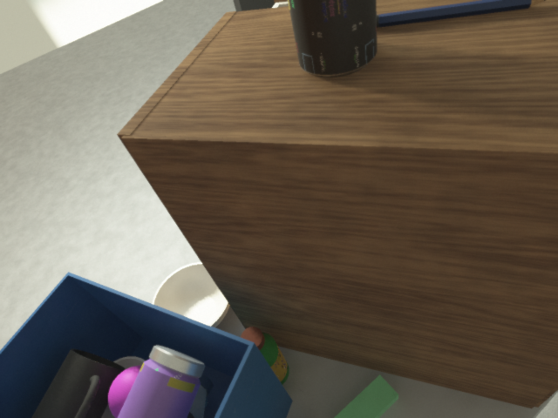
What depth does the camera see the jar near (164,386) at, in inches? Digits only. 14.7
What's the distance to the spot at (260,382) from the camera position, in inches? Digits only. 16.5
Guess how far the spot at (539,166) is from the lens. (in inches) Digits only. 8.3
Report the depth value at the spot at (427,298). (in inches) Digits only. 13.9
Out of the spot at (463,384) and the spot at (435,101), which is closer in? spot at (435,101)
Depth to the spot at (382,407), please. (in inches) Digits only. 19.6
